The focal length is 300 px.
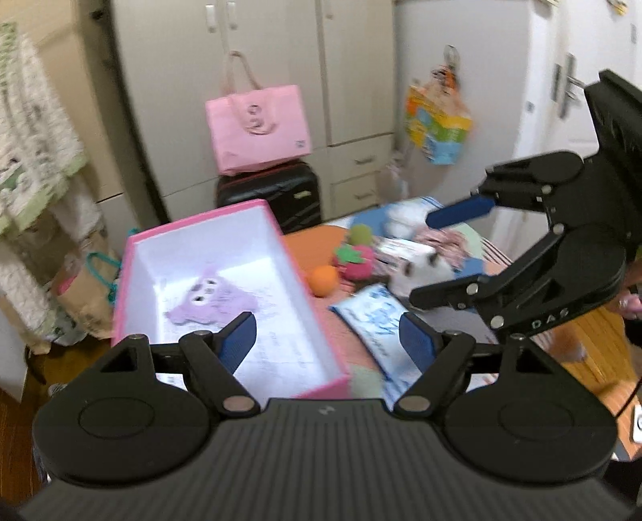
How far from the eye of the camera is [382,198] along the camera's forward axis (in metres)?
1.445

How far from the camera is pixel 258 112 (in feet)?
2.926

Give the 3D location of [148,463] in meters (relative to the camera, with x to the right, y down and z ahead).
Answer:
(-0.033, 0.040, 0.037)

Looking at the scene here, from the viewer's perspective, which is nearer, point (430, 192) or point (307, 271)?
point (307, 271)

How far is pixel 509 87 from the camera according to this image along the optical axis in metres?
0.656

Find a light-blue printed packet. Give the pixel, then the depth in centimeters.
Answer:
(375, 316), 35.2 centimeters

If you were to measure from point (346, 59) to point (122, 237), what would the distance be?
1183 mm

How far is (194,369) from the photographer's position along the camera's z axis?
0.073 meters

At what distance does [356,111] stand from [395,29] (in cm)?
43.8

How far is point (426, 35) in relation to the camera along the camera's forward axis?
2.883ft

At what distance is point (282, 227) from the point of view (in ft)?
3.368

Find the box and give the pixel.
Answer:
(321,348)

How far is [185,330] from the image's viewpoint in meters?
0.367

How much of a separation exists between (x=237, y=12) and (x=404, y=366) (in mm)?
1062

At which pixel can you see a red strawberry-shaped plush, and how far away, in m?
[355,261], 0.410 m

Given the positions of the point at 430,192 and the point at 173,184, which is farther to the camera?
the point at 430,192

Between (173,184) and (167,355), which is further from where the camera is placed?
(173,184)

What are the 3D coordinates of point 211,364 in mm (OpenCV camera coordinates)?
(-32, 33, 77)

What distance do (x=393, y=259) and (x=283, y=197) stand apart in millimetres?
609

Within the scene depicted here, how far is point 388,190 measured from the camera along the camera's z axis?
1.385m

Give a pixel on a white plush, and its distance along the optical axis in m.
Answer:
(421, 273), 0.345 m
